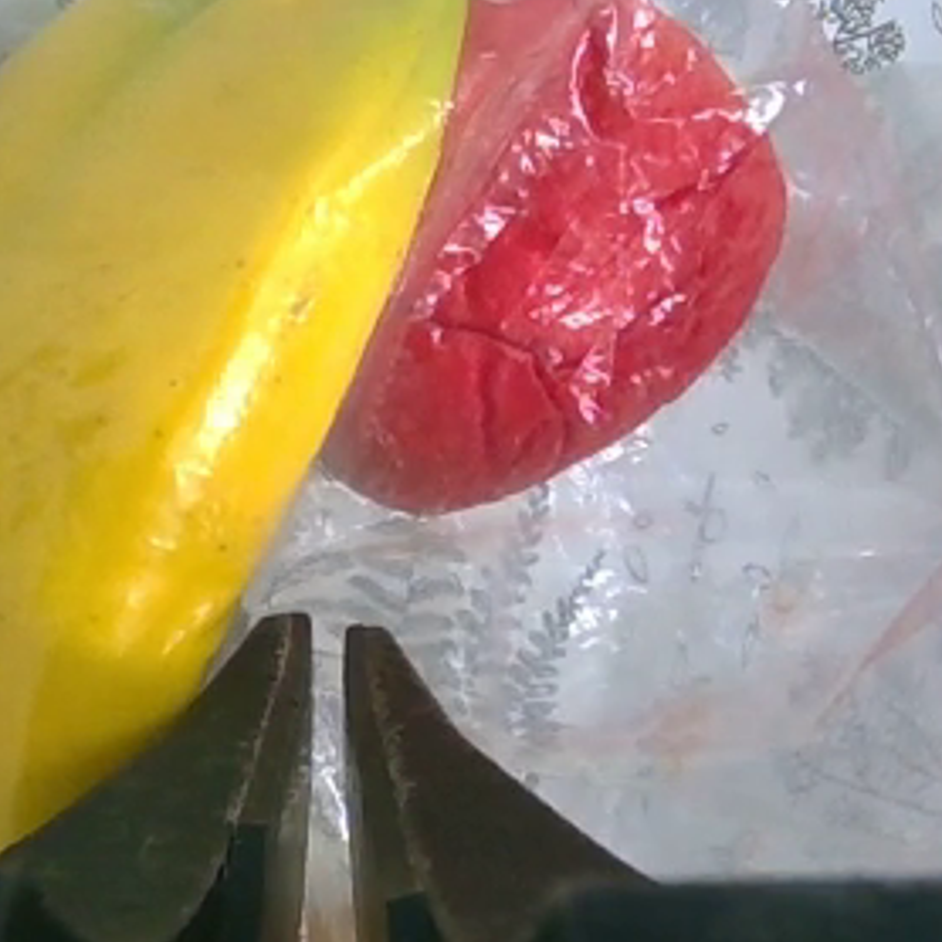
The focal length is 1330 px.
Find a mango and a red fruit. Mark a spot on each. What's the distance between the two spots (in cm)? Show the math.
Mango: pixel (116, 415), depth ≈ 10.7 cm
Red fruit: pixel (601, 242), depth ≈ 14.7 cm
Gap across the image ≈ 5.2 cm
Depth gap = 14.7 - 10.7 = 4.0 cm
Total distance = √(gap across the image² + depth gap²) = √(5.2² + 4.0²) = 6.6 cm
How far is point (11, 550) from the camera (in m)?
0.11
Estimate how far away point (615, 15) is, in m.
0.14
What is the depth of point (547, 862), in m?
0.08
